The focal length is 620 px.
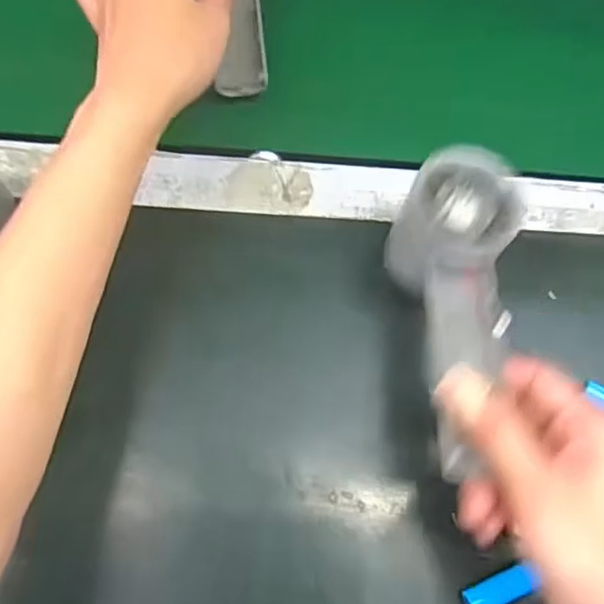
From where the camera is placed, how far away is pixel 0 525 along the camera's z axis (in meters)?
0.244

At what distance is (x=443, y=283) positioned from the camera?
1.004ft

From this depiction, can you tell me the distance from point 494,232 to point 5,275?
0.749 feet

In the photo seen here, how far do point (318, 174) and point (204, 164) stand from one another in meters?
0.073

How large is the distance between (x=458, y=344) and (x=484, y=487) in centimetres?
6.7

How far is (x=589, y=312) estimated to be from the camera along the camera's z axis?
420 mm

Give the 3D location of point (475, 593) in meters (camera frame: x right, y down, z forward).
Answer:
(0.091, 0.153, 0.315)

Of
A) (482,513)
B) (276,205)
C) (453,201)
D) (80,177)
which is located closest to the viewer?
(482,513)

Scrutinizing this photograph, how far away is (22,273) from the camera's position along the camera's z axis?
0.877ft

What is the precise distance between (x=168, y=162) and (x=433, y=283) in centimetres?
19.6

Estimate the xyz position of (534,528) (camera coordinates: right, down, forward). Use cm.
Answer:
(9.6, 9.4, 24.9)

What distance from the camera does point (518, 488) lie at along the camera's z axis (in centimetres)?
25.6

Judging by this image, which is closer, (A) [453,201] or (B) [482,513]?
(B) [482,513]

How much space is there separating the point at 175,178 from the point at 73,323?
14.7cm

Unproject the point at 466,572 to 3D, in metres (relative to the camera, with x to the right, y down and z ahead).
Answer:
(0.091, 0.150, 0.334)

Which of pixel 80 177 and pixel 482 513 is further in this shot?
pixel 80 177

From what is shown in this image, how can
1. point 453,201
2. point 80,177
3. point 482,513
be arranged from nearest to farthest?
1. point 482,513
2. point 80,177
3. point 453,201

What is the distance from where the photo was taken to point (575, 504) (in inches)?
9.64

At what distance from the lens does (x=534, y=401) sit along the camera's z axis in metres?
0.289

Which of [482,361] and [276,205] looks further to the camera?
[276,205]

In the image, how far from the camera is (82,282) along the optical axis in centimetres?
29.0

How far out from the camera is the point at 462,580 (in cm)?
33.2

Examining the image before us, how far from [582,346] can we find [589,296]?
35 mm
